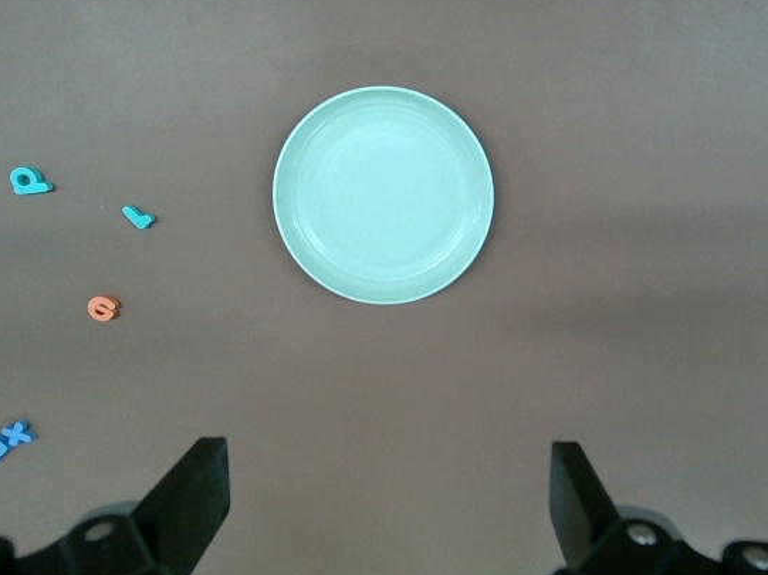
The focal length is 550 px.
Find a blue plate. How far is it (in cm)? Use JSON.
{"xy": [385, 183], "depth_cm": 51.0}
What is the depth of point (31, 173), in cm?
50.0
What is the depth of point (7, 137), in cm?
50.0
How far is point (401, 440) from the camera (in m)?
0.581
